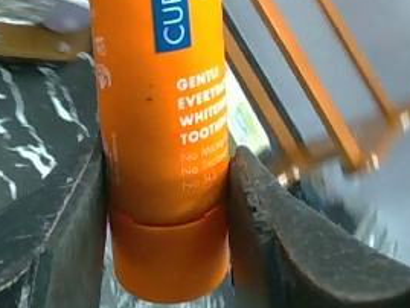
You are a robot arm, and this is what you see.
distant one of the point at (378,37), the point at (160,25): point at (378,37)
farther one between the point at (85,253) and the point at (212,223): point at (212,223)
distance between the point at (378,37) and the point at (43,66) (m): 0.460
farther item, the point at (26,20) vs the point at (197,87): point at (26,20)
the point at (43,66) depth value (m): 0.535
